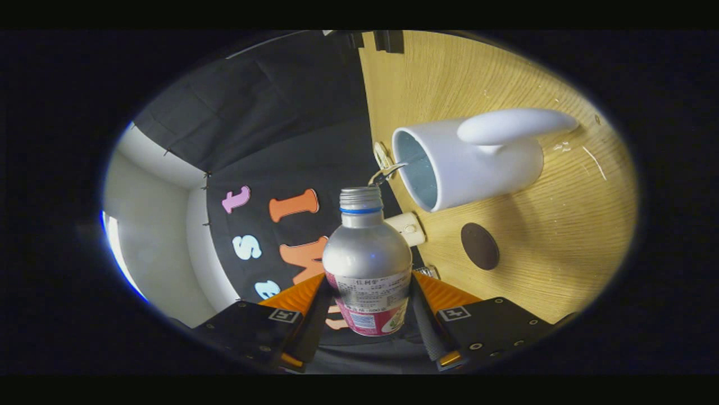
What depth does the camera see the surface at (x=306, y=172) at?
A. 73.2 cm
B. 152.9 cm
A
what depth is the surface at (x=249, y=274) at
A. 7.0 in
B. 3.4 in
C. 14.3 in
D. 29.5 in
D
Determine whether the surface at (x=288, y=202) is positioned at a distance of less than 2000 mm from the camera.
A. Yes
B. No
A
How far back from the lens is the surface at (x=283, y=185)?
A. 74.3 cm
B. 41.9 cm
A
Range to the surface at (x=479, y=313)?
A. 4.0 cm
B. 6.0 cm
B
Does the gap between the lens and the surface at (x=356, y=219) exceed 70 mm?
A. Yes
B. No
A
